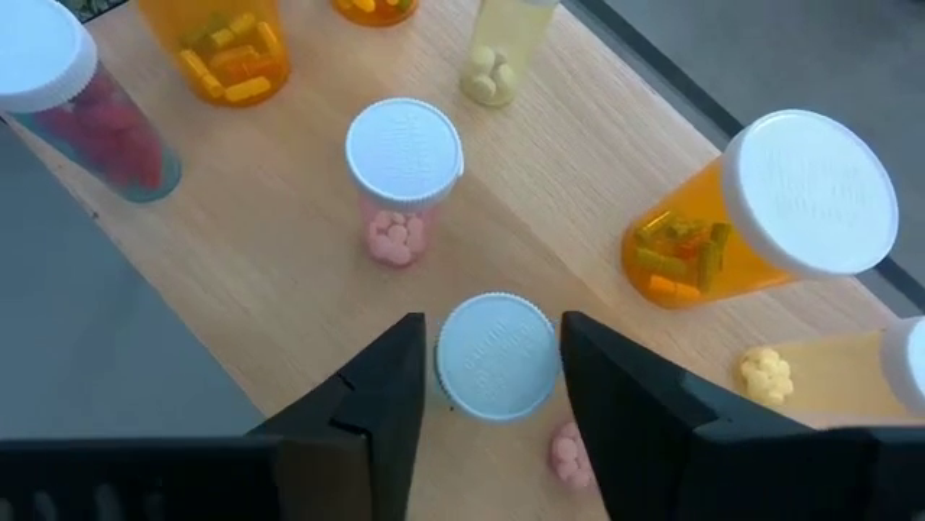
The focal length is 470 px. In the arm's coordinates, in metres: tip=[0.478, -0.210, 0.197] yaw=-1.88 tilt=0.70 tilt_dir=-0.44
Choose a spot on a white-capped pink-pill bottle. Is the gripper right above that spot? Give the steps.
White-capped pink-pill bottle: at (496, 359)
Spot straight below the gripper: (503, 339)
Gap right in the picture ≈ -0.003 m
Gap up in the picture ≈ -0.006 m
Picture right, in the arm's axes = (cos(yaw), sin(yaw)) = (cos(-1.88), sin(-1.88)) = (-0.304, -0.953)
Picture up, in the arm's axes = (-sin(yaw), cos(yaw)) = (0.953, -0.304)
Move = gap right × picture right + gap up × picture up = -0.003 × (-0.304, -0.953) + (-0.006) × (0.953, -0.304) = (-0.005, 0.005) m
Target = tip + move = (0.478, -0.210) + (-0.005, 0.005) = (0.473, -0.205) m
Length of the move = √((-0.005)² + 0.005²) = 0.007 m
Lined up (within 0.02 m)? 0.007 < 0.02, so yes
